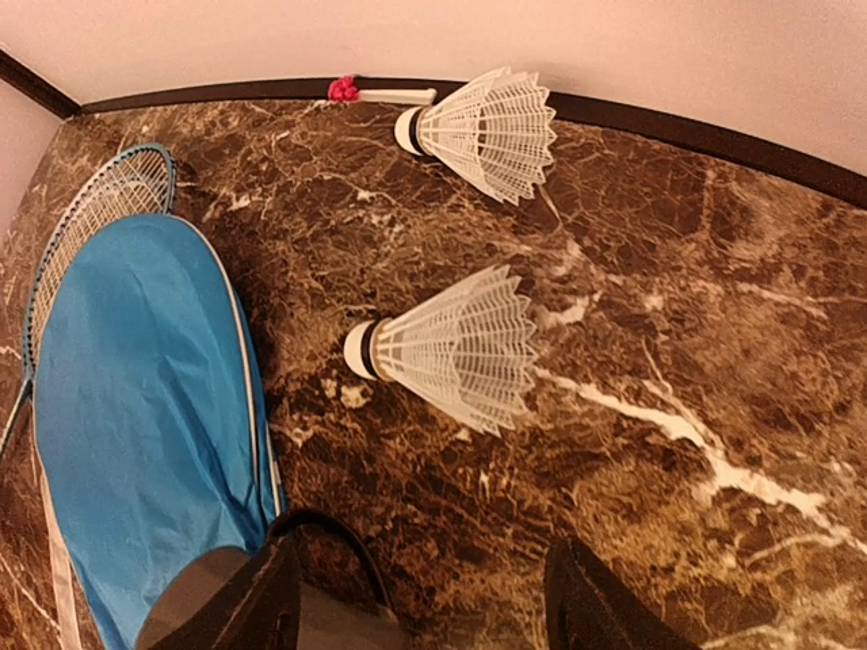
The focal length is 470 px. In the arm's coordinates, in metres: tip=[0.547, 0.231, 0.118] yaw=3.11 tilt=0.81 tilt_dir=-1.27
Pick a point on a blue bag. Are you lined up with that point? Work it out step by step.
Blue bag: at (155, 446)
Spot straight below the gripper: (499, 516)
Gap right in the picture ≈ -0.175 m
Gap up in the picture ≈ 0.025 m
Picture right, in the arm's axes = (cos(yaw), sin(yaw)) = (cos(3.11), sin(3.11)) = (-1.000, 0.032)
Picture up, in the arm's axes = (-sin(yaw), cos(yaw)) = (-0.032, -1.000)
Move = gap right · picture right + gap up · picture up = -0.175 · (-1.000, 0.032) + 0.025 · (-0.032, -1.000) = (0.174, -0.031) m
Goal = tip + move = (0.547, 0.231) + (0.174, -0.031) = (0.721, 0.200) m
Length of the move = √(0.174² + (-0.031)²) = 0.177 m
Lined up (within 0.02 m)? 0.177 ≥ 0.02, so no
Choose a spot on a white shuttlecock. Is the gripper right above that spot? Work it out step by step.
White shuttlecock: at (470, 125)
Spot straight below the gripper: (499, 516)
Gap right in the picture ≈ 0.006 m (measured parallel to the ground, though from here the point appears left of the landing spot)
Gap up in the picture ≈ 0.153 m
Picture right, in the arm's axes = (cos(yaw), sin(yaw)) = (cos(3.11), sin(3.11)) = (-1.000, 0.032)
Picture up, in the arm's axes = (-sin(yaw), cos(yaw)) = (-0.032, -1.000)
Move = gap right · picture right + gap up · picture up = 0.006 · (-1.000, 0.032) + 0.153 · (-0.032, -1.000) = (-0.011, -0.153) m
Goal = tip + move = (0.547, 0.231) + (-0.011, -0.153) = (0.536, 0.078) m
Length of the move = √((-0.011)² + (-0.153)²) = 0.153 m
Lined up (within 0.02 m)? 0.153 ≥ 0.02, so no
